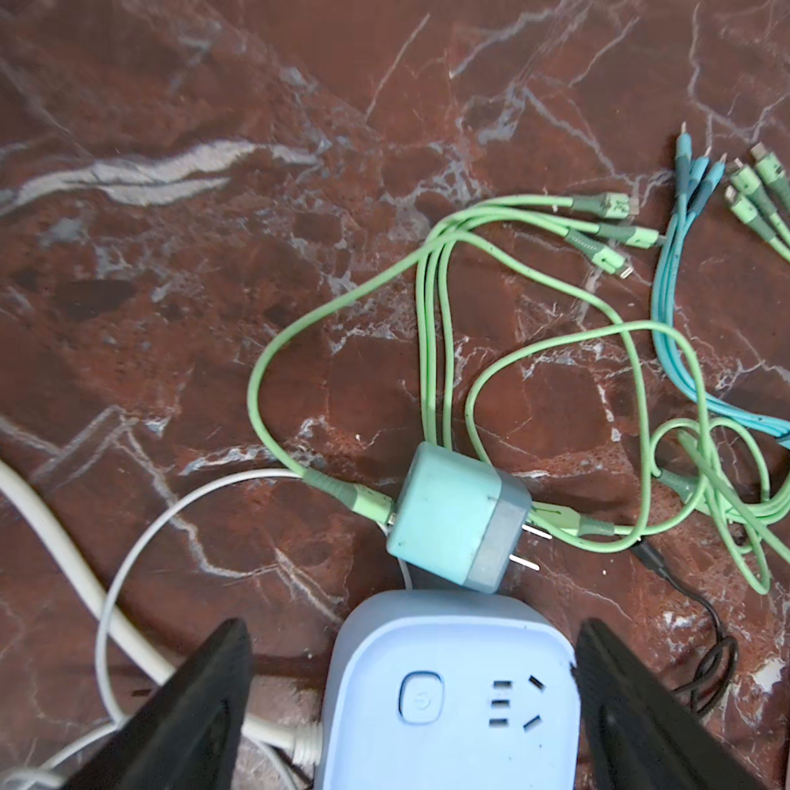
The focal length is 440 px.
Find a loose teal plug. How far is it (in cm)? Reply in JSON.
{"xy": [459, 517], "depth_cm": 16.5}
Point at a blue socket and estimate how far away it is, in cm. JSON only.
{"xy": [447, 705], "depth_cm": 16.1}
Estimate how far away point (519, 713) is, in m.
0.168
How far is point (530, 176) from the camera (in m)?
0.217
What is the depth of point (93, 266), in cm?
17.0
